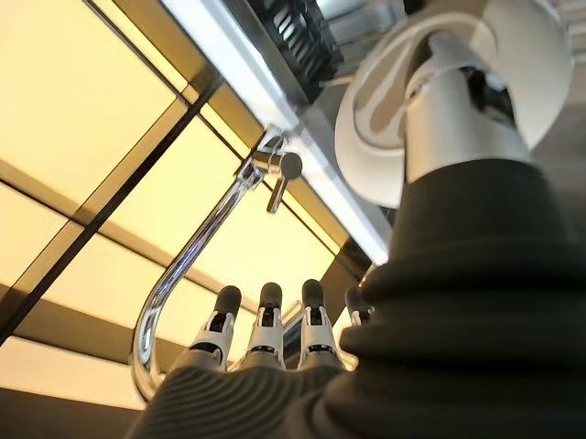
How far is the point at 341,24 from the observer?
323 mm

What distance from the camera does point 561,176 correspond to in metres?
0.498

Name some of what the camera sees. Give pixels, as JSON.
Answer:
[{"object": "yellow panels", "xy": [83, 110]}]
